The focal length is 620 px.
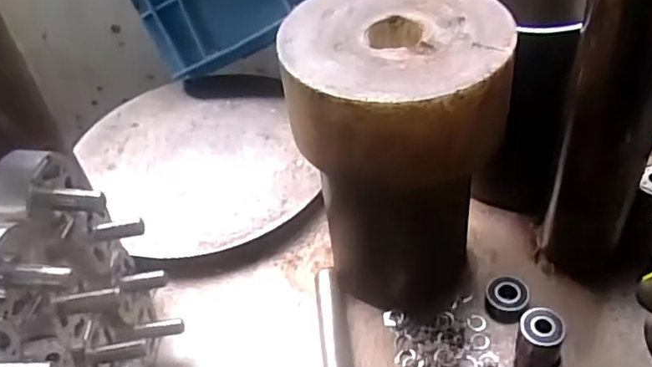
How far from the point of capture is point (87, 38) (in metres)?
0.997

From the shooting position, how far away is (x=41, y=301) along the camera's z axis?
346mm

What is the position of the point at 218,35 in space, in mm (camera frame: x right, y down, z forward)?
(-112, -157, 675)

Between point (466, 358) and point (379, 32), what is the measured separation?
9.65 inches

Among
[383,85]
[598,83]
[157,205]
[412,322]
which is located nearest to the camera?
[383,85]

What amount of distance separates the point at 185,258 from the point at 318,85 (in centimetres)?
24.9

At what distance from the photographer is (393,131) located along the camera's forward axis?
34.9 centimetres

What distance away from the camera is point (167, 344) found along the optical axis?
0.501m

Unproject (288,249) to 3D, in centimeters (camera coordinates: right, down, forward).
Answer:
(-3.2, 5.8, 55.5)

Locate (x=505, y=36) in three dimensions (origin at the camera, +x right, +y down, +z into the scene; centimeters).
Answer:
(10.9, -8.9, 37.0)

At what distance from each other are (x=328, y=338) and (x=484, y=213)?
0.628 ft

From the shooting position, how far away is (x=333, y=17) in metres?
0.406

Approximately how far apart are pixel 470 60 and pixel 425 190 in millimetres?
89

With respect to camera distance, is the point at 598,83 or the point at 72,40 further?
the point at 72,40

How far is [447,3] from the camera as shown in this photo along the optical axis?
0.404m

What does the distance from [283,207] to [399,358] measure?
0.176m

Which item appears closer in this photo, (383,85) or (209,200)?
(383,85)

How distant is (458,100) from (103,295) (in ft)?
0.749

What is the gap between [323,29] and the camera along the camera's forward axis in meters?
0.397

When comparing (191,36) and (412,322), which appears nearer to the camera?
(412,322)

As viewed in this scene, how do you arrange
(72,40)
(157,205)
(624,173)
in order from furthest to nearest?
(72,40) > (157,205) > (624,173)

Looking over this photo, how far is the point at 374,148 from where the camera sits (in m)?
0.362

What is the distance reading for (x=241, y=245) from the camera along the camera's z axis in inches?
21.42
